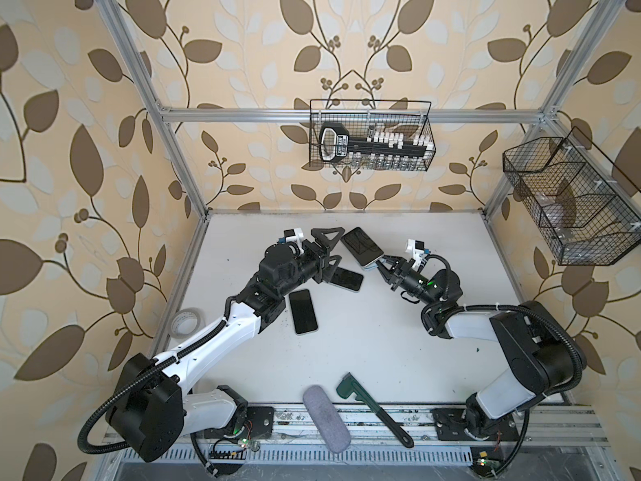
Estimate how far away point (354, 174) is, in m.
1.122
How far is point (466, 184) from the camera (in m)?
1.158
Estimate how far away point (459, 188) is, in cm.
116.8
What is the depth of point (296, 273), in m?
0.644
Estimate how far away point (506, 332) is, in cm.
48.7
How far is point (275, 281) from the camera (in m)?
0.585
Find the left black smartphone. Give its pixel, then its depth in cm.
(304, 315), 93.1 cm
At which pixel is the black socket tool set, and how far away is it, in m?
(376, 150), 0.850 m
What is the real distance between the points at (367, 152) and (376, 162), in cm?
4.7
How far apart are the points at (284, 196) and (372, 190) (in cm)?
35.1
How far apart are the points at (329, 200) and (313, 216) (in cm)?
9.2
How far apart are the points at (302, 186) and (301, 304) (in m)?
0.467
